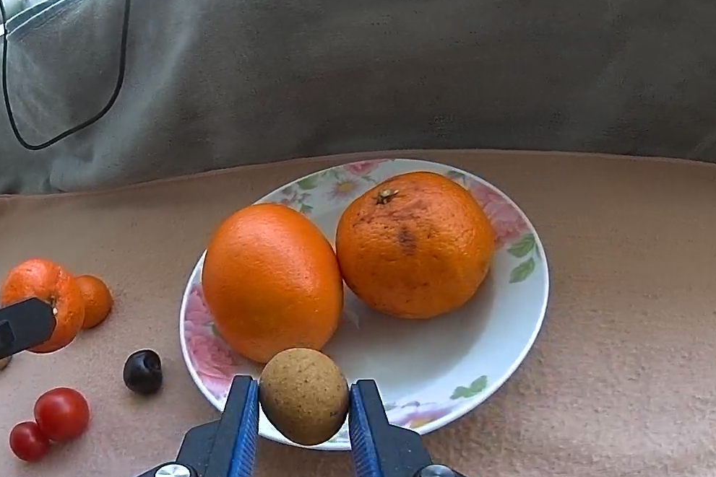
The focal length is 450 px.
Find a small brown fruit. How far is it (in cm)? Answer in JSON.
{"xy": [301, 382], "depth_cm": 11.5}
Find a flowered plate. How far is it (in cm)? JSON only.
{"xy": [433, 369], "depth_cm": 18.1}
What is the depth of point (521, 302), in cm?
17.4
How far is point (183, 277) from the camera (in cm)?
29.0
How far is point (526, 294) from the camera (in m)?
0.174
